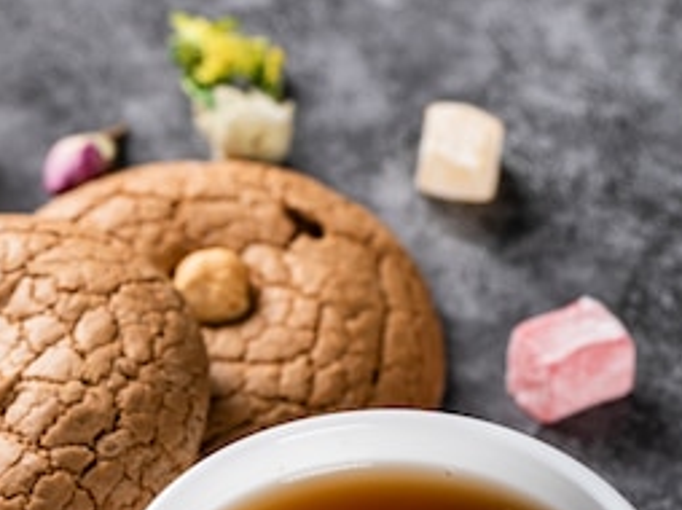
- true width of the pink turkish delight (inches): 0.7
